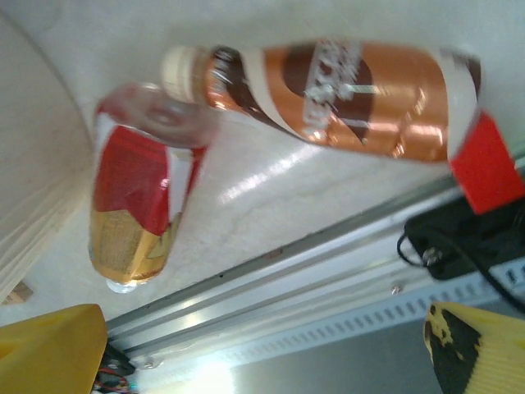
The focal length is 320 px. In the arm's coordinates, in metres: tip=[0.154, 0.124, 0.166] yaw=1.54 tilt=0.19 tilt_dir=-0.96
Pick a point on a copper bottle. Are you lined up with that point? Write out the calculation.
Copper bottle: at (344, 93)
Going straight down, the gripper lands at: (296, 128)
Gap right in the image ≈ 0.024 m
Gap up in the image ≈ 0.040 m
Image right, in the arm's axes = (cos(yaw), sin(yaw)) = (cos(1.54), sin(1.54)) = (0.031, 1.000)
Image up, in the arm's axes = (-sin(yaw), cos(yaw)) = (-1.000, 0.031)
Move = gap right * image right + gap up * image up = 0.024 * (0.031, 1.000) + 0.040 * (-1.000, 0.031) = (-0.039, 0.025) m
New position = tip + move = (0.154, 0.124) + (-0.039, 0.025) = (0.115, 0.149) m
Distance to move = sqrt((-0.039)^2 + 0.025^2) = 0.046 m
Lined up (within 0.02 m)? 0.046 >= 0.02, so no
